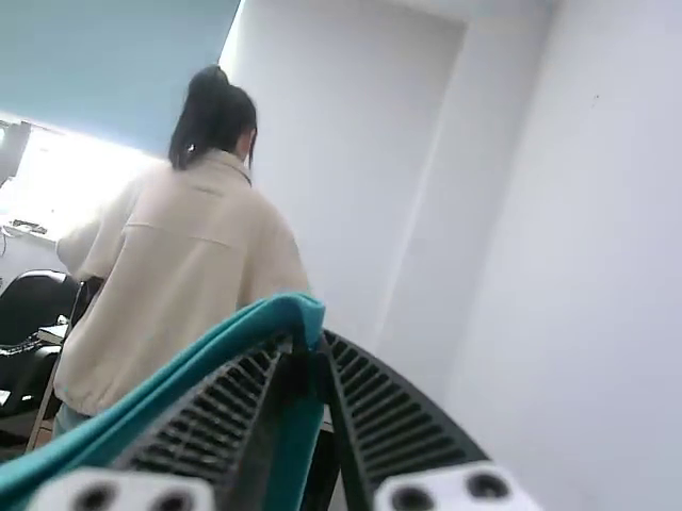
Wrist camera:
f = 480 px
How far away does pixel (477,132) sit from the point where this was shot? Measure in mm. Around 1731 mm
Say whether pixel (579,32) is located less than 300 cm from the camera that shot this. Yes
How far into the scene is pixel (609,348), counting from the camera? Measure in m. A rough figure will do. Around 0.89 m
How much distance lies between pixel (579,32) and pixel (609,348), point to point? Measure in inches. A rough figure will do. Around 41 in
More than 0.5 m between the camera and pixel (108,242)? Yes
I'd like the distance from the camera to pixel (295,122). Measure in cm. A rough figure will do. Around 197 cm
